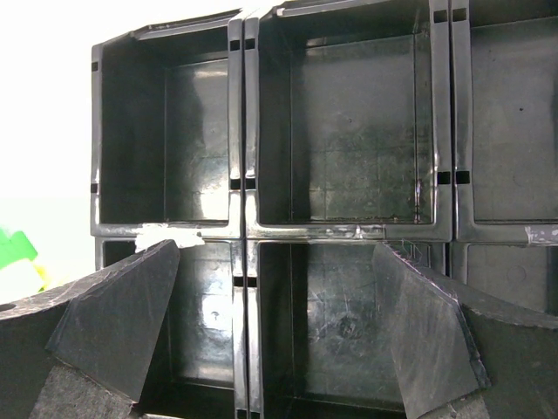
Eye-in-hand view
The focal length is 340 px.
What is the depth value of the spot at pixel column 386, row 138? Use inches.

Approx. 10.5 in

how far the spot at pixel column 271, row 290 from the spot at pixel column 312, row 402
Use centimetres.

Approx. 12.0 cm

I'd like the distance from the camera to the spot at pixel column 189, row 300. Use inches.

Approx. 12.4 in

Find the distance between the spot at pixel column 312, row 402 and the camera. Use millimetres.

Approx. 283 mm

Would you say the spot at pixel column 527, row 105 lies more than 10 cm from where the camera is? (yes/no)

Yes

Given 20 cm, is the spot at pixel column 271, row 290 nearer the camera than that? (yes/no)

No

